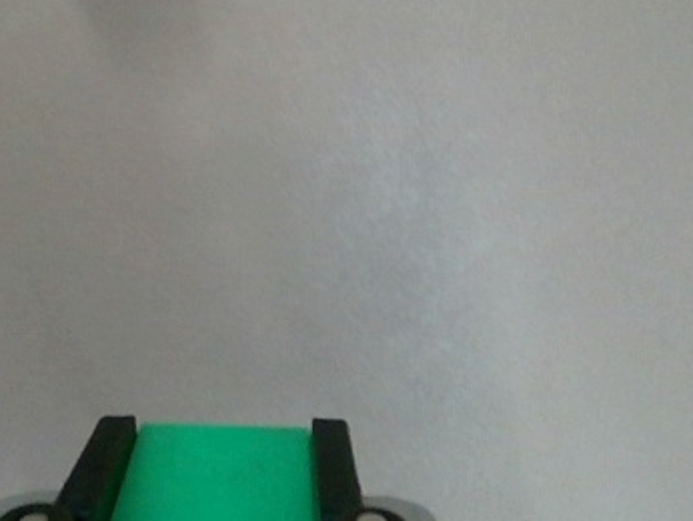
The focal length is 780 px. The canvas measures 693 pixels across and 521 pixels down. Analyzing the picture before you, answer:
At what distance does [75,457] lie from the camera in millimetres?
344

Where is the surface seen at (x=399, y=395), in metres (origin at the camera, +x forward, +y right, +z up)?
(0.332, 0.021, -0.056)

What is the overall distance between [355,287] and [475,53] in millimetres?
100

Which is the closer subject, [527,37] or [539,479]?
[527,37]

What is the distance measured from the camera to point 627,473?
357mm

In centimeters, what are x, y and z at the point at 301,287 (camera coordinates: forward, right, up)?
(30.7, -1.8, -1.0)

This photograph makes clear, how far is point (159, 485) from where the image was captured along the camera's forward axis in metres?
0.130

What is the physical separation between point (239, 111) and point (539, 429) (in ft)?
0.612

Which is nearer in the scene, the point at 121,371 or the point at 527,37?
the point at 527,37

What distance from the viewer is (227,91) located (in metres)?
0.266

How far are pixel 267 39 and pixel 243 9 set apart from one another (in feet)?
0.042

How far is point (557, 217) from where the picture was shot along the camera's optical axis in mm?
294

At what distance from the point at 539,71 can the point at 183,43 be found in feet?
0.398

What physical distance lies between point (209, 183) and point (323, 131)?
1.85 inches

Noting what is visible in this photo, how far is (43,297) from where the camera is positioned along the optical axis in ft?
1.007

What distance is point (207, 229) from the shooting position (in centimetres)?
29.3

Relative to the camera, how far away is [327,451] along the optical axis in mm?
148

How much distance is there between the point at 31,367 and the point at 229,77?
156mm

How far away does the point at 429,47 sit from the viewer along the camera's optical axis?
0.260 m

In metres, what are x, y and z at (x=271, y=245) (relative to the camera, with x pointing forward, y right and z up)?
(0.297, -0.029, 0.006)
